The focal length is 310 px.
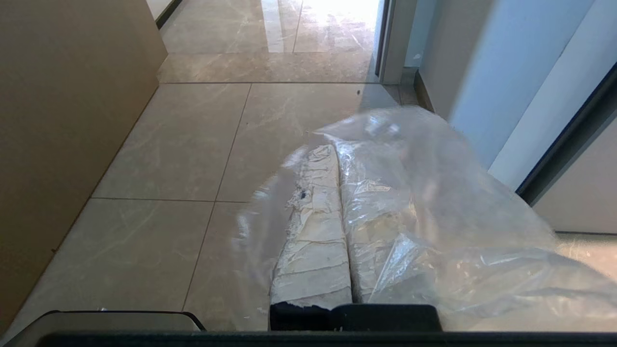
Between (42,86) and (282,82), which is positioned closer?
(42,86)

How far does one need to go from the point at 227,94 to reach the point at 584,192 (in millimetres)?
1184

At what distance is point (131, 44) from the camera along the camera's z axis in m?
1.16

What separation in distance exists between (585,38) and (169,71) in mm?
1439

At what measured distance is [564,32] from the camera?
50.0 centimetres

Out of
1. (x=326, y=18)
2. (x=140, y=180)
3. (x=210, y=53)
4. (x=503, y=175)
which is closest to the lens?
(x=503, y=175)

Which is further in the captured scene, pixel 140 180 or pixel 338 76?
pixel 338 76

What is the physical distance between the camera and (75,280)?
0.80m

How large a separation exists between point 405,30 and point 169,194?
0.99m

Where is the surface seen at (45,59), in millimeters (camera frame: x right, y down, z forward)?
(-685, -301, 808)

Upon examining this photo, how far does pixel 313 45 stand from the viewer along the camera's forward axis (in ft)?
4.97

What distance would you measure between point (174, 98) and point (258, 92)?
348 millimetres

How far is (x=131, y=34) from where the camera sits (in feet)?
3.81

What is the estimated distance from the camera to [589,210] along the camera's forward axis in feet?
2.45

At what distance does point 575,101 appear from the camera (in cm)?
57.9

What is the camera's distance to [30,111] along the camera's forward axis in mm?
771

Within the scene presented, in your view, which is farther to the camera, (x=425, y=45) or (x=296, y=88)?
(x=296, y=88)

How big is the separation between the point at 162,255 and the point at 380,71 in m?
1.04

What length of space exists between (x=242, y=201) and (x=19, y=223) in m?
0.53

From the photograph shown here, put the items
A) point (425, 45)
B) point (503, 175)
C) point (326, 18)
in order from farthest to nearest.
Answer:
point (326, 18), point (425, 45), point (503, 175)

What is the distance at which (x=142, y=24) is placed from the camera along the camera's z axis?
1277 millimetres

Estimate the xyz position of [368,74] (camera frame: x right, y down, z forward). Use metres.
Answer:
(0.257, -0.432, 1.337)

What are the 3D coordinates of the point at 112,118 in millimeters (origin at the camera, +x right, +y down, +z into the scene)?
(-666, -193, 1054)
